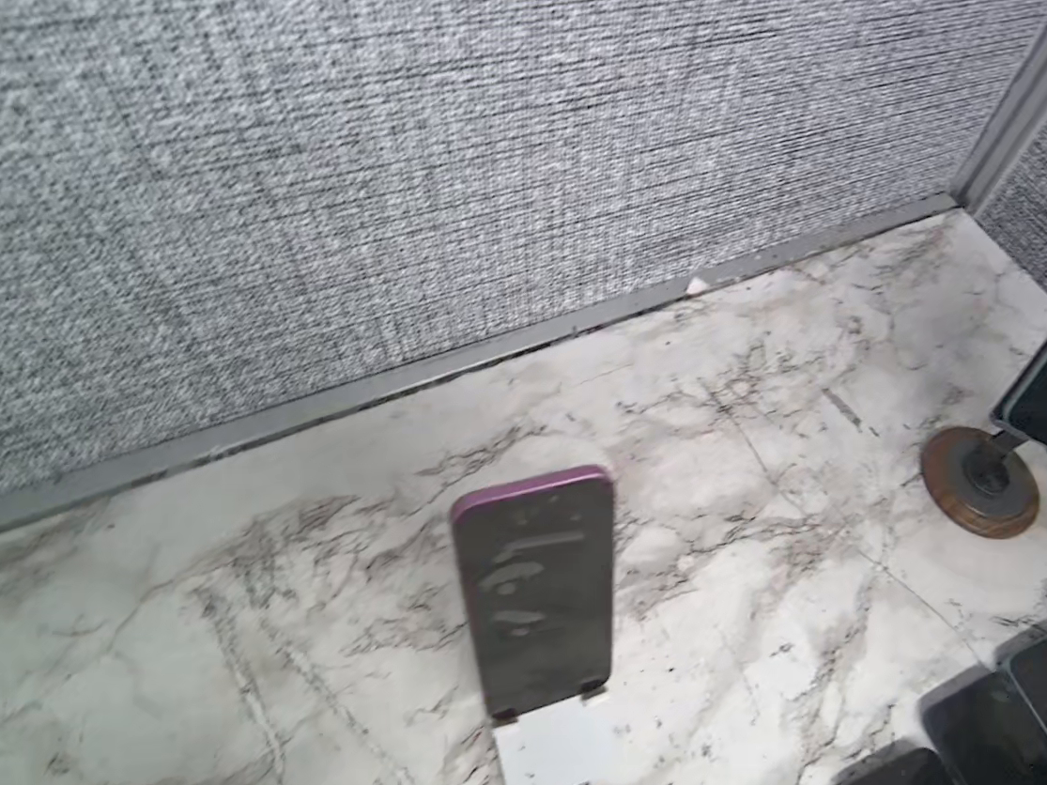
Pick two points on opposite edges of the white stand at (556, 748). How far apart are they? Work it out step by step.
Physical span ≈ 6.7 cm
Opposite edges: (501, 767), (612, 730)
Span in pixels = sqrt((612 - 501)^2 + (767 - 730)^2) = 117 px
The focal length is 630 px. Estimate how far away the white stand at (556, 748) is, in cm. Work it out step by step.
Depth = focal length * physical span / span in pixels = 630 * 6.7 / 117 = 36.1 cm
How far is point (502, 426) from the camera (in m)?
0.476
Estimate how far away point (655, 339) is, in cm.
53.6
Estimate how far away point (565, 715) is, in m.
0.374
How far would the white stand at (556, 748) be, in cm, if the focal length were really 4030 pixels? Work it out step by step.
Depth = focal length * physical span / span in pixels = 4030 * 6.7 / 117 = 230.8 cm
